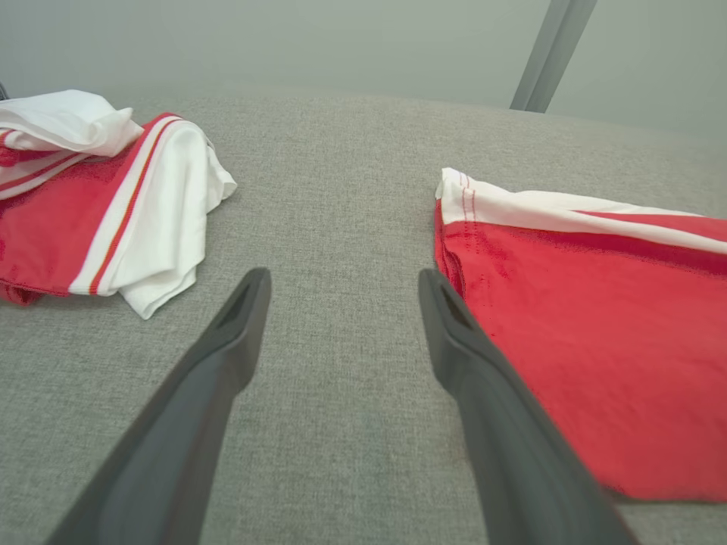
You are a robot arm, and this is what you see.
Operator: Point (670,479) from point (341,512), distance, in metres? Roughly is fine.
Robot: 0.12 m
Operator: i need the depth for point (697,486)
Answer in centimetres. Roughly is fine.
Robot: 14 cm
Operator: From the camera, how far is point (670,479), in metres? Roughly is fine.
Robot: 0.14 m
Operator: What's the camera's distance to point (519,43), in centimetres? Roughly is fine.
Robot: 61 cm
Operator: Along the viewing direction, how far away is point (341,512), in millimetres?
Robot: 128 mm
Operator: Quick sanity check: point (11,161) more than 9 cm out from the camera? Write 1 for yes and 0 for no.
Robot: 1
